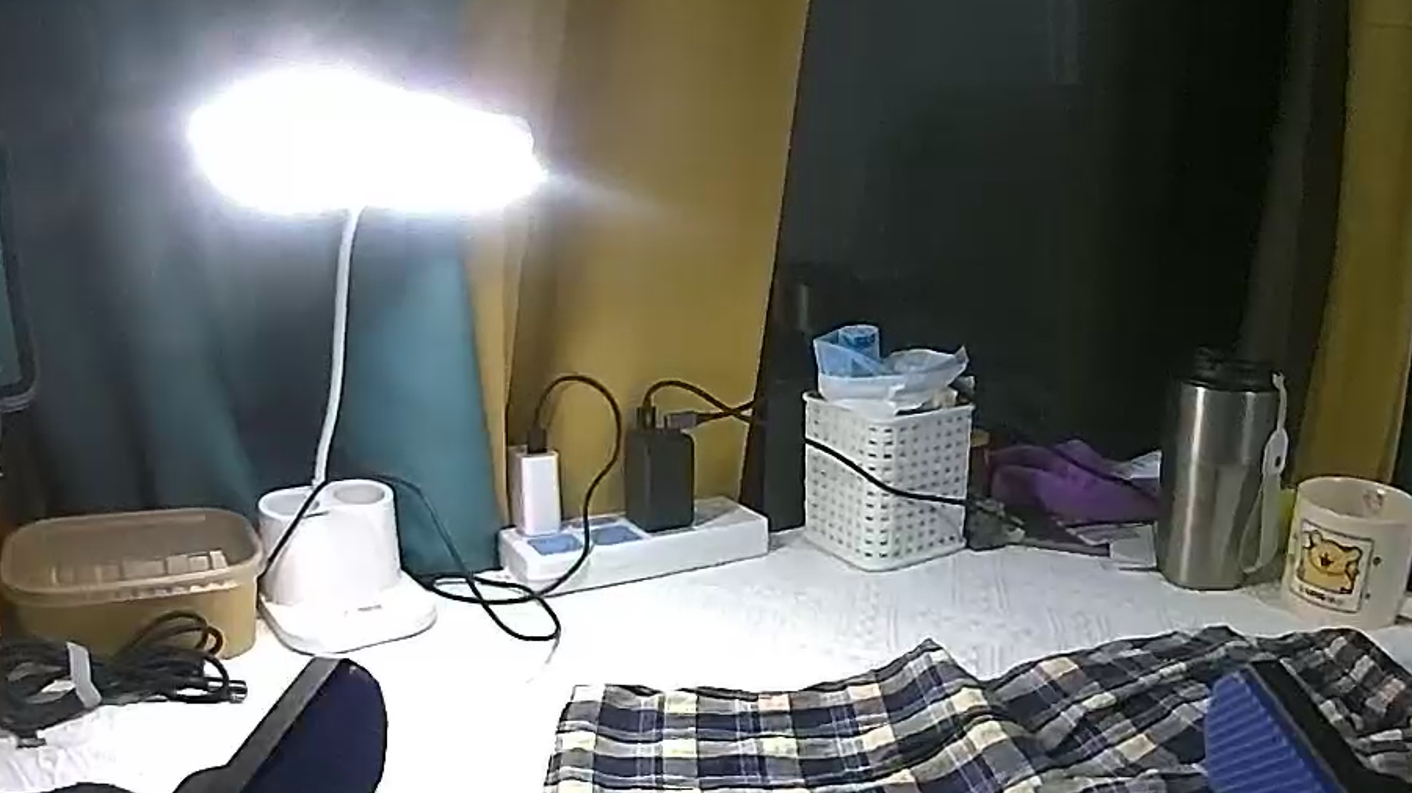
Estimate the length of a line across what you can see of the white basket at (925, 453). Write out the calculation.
Physical size ≈ 12.2 cm
Edge pixels: (804, 480), (967, 490)
Apparent size = √((967 − 804)² + (490 − 480)²) = 163 px
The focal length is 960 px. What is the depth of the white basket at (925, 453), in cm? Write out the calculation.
Distance = focal length × physical size ÷ apparent size = 960 × 12.2 ÷ 163 = 71.9 cm
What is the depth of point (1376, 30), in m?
0.799
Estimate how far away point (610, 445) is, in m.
0.681
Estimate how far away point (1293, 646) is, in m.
0.509
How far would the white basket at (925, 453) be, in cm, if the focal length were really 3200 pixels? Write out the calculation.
Distance = focal length × physical size ÷ apparent size = 3200 × 12.2 ÷ 163 = 239.5 cm
